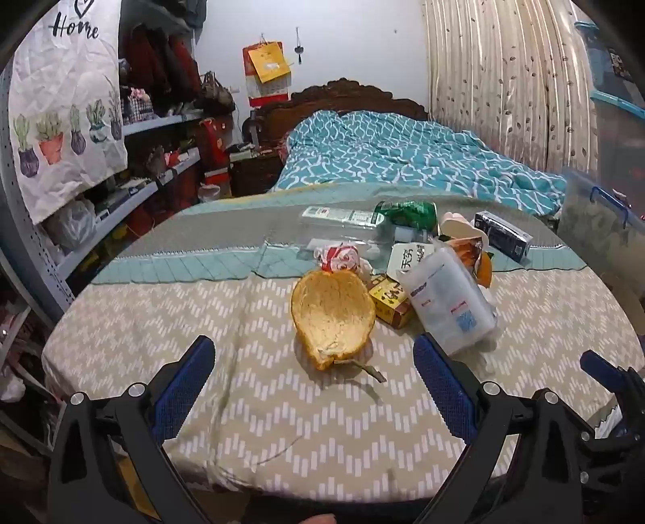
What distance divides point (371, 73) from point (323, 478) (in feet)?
8.753

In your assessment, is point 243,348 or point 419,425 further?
point 243,348

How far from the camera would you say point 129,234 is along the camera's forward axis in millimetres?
926

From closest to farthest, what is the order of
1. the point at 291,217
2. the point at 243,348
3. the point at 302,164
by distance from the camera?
the point at 243,348
the point at 291,217
the point at 302,164

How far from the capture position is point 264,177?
1.858m

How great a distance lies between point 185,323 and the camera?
10.80 inches

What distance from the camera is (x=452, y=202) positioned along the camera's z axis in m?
0.537

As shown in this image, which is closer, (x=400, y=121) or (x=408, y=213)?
(x=408, y=213)

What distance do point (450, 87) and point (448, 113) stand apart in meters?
0.270

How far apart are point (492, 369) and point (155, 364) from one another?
1.189ft

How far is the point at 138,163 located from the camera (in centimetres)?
99.9

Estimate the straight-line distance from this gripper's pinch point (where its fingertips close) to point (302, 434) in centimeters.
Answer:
10.9

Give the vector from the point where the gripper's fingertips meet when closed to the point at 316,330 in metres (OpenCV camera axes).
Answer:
(0.001, 0.020, 0.089)

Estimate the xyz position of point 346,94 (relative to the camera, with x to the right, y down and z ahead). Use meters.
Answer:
(0.288, -1.639, 1.863)

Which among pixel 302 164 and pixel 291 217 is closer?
pixel 291 217

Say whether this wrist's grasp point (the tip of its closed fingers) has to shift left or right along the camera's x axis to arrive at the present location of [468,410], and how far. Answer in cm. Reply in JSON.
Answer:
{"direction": "right", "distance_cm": 4.8}

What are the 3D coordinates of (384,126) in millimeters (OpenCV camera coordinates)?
(591, -1228, 1794)

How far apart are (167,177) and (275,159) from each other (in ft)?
2.885

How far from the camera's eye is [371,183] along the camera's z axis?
0.630 meters

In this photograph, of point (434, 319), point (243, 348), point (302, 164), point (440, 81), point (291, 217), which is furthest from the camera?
point (440, 81)

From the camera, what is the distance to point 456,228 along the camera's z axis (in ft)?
1.086

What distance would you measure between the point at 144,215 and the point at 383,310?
1.322 m

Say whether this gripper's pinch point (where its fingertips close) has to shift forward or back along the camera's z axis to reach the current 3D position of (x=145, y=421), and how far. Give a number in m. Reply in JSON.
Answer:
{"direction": "back", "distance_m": 0.082}

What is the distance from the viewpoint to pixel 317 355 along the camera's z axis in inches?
8.11

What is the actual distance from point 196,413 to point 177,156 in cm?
172.5

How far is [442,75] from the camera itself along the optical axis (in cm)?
153.7

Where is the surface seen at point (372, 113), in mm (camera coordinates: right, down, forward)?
(516, -1411, 1866)
